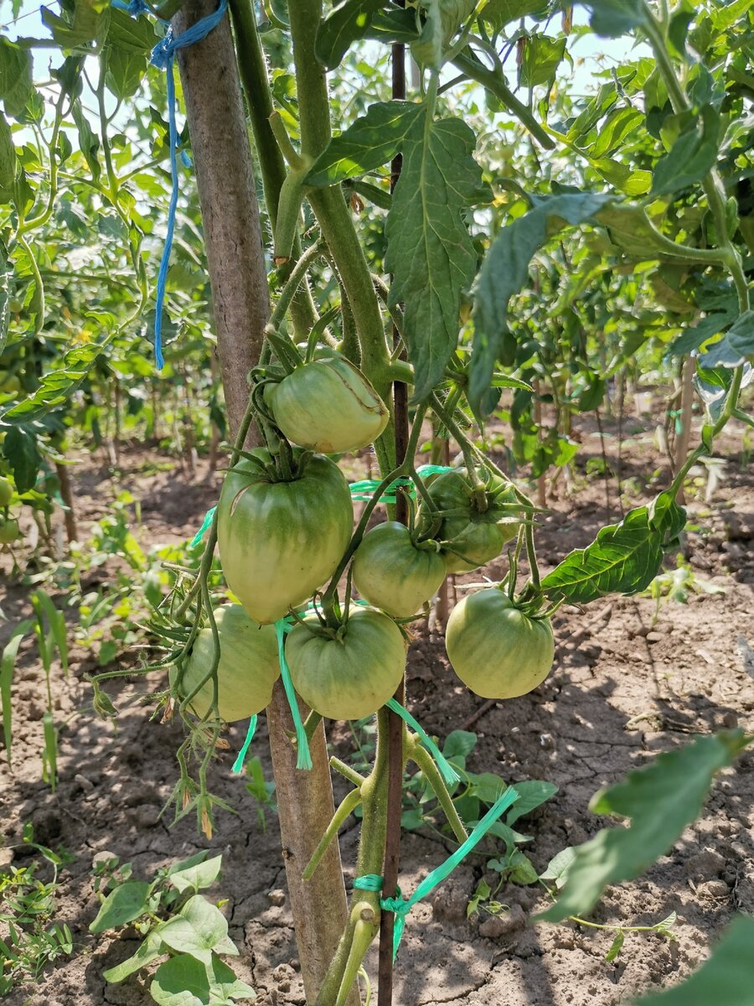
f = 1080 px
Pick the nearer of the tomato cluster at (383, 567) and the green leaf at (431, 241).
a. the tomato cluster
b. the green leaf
b. the green leaf
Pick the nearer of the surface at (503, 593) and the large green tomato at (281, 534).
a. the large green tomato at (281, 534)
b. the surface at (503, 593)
a. the large green tomato at (281, 534)
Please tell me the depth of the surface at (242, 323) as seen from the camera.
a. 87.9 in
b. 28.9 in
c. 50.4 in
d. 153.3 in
b. 28.9 in
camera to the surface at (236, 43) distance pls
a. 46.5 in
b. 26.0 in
b. 26.0 in
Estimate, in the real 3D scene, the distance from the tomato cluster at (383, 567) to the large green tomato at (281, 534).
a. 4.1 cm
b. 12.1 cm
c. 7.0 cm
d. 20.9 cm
c. 7.0 cm
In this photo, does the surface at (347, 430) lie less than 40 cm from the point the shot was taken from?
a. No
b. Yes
a. No
